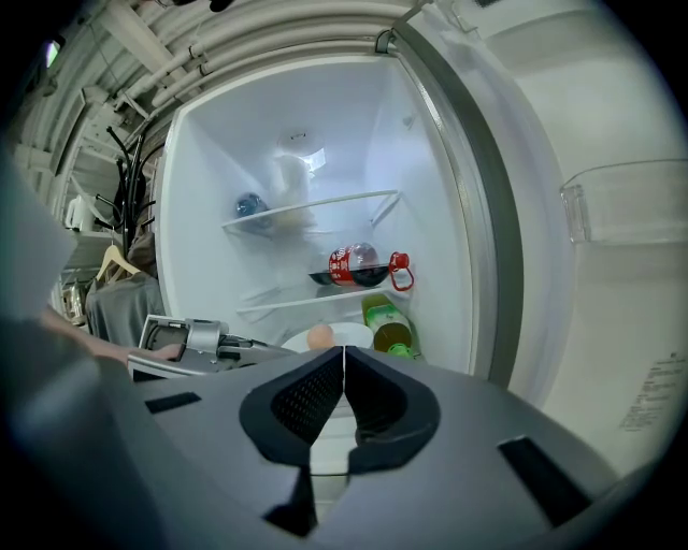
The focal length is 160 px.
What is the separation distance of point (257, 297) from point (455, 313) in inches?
18.63

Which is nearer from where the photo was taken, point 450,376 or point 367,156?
point 450,376

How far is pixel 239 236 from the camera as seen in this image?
1.237ft

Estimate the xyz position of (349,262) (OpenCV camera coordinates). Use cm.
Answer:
(0.9, -2.2, 34.5)

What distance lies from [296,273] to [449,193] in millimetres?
538

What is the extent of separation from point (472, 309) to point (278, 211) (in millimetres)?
371

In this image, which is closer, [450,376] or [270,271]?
[450,376]

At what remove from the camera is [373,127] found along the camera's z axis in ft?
1.08

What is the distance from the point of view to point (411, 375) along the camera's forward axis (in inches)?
2.76

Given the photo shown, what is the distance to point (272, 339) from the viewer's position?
47.4cm

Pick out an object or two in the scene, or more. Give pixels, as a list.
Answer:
- plate [349,335]

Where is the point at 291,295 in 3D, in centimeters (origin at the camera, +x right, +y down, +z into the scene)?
(-20.5, 8.7, 59.9)

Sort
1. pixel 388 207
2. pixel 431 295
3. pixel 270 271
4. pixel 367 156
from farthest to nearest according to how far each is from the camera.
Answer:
pixel 270 271, pixel 367 156, pixel 388 207, pixel 431 295

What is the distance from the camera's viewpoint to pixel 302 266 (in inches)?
23.54

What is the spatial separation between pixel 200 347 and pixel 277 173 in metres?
0.44

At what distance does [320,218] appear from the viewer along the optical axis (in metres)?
0.59

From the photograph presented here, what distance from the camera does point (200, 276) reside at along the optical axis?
0.24 m

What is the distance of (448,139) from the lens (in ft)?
0.47
